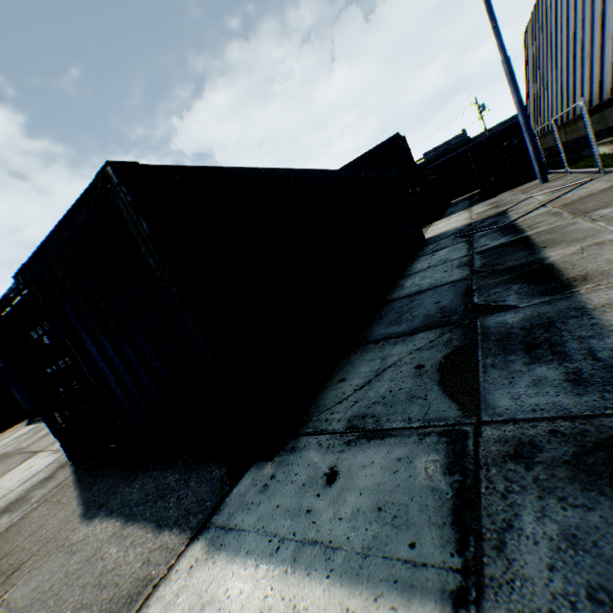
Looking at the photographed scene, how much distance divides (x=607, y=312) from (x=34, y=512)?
7.37 meters

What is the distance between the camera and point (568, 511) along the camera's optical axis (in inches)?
58.8

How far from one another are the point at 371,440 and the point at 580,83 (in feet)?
74.7

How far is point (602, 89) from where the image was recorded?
13.5 m

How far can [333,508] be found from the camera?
213cm

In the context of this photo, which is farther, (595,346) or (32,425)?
(32,425)

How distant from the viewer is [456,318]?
415cm

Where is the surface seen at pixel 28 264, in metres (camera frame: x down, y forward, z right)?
(-0.51, 3.76, -3.41)

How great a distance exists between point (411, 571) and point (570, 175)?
49.2 feet

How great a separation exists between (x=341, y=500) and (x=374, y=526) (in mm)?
336

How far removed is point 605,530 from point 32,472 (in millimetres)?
8935

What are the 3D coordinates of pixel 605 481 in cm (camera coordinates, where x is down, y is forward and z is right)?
(88, 154, 151)

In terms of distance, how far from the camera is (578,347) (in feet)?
8.38

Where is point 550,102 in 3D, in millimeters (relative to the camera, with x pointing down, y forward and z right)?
(-14449, 21656, 17223)

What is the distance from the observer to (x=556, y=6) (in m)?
19.0

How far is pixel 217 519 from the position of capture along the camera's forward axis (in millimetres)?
2545

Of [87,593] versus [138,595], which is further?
[87,593]

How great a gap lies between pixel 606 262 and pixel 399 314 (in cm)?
267

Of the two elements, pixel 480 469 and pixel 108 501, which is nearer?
pixel 480 469

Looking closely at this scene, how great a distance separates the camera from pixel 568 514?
1.48 metres

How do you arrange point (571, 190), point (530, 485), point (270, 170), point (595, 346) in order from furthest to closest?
point (571, 190), point (270, 170), point (595, 346), point (530, 485)

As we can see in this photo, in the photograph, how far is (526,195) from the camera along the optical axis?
11680 mm

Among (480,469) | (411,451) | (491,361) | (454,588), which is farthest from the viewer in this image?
(491,361)
